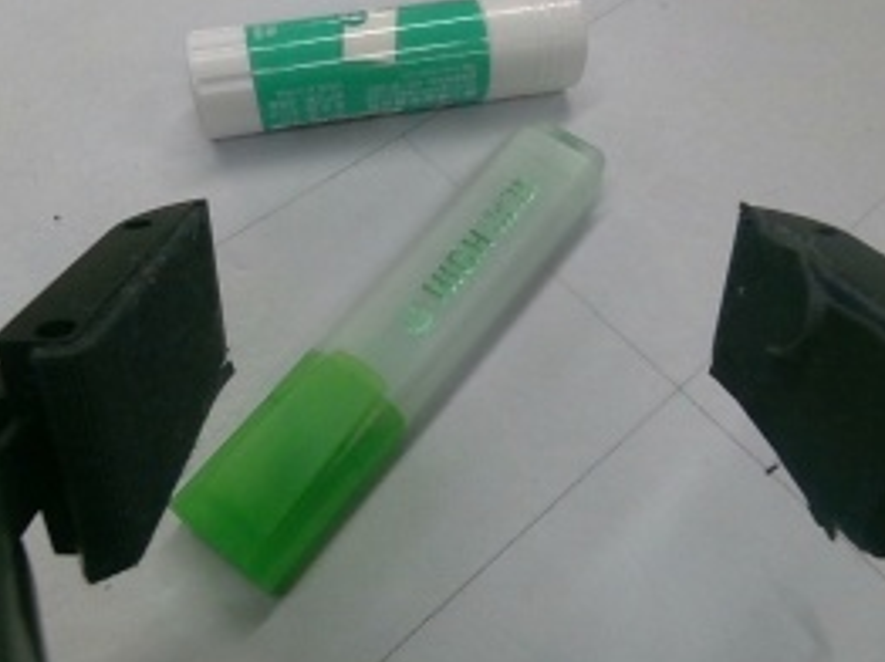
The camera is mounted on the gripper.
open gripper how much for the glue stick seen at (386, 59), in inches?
Something like 0.9 inches.
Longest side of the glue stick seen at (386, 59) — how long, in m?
0.095 meters.
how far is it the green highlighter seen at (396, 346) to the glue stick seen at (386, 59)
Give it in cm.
approx 7.2 centimeters
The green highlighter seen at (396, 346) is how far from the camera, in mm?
The depth is 143 millimeters.
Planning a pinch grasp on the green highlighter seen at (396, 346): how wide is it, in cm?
Close to 2.5 centimeters.
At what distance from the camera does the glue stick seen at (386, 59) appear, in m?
Estimated at 0.172 meters.
